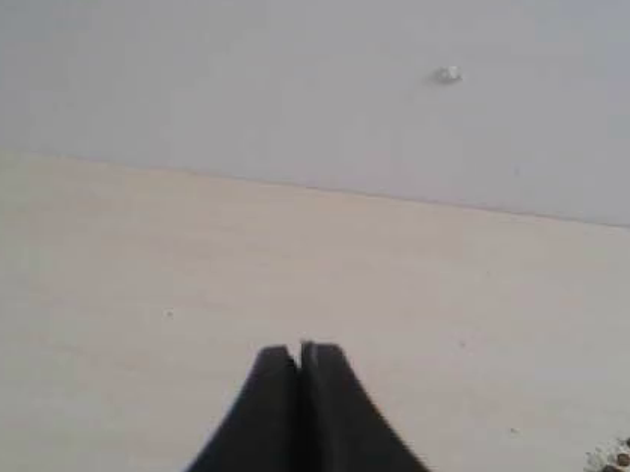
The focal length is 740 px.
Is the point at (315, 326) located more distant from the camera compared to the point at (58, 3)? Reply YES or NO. NO.
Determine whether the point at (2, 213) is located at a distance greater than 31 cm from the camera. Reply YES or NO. YES.
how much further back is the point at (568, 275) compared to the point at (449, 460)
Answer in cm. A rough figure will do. ~21 cm.
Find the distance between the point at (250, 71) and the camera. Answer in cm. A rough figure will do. ~63 cm.
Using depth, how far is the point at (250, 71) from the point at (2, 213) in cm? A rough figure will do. ~23 cm.
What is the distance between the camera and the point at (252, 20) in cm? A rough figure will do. ~61 cm.
